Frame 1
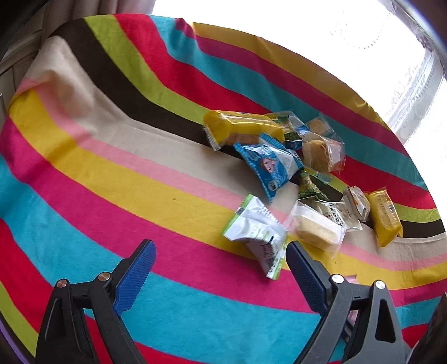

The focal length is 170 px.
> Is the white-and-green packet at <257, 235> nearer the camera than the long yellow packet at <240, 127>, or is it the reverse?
The white-and-green packet
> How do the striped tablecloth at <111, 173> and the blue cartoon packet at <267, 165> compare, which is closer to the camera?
The striped tablecloth
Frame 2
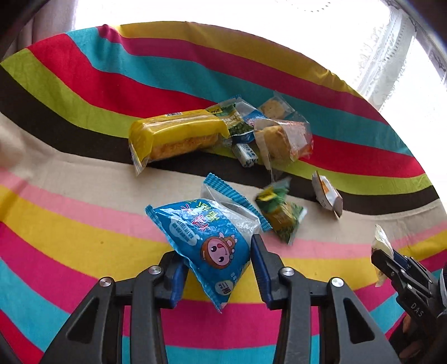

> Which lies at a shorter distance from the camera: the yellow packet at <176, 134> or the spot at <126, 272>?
The spot at <126, 272>
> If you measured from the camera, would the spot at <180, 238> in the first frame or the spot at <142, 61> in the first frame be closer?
The spot at <180, 238> in the first frame
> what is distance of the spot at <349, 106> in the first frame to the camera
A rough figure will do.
About 0.25 m
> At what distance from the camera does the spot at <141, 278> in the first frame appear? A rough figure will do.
About 0.08 m
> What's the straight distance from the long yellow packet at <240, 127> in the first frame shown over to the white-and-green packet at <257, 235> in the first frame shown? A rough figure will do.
About 0.14 m
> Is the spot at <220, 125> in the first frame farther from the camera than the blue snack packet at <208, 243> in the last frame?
Yes
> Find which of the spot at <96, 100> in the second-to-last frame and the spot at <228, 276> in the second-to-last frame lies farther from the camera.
The spot at <96, 100> in the second-to-last frame
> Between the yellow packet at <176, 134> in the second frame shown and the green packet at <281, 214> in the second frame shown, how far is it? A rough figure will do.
About 0.13 m
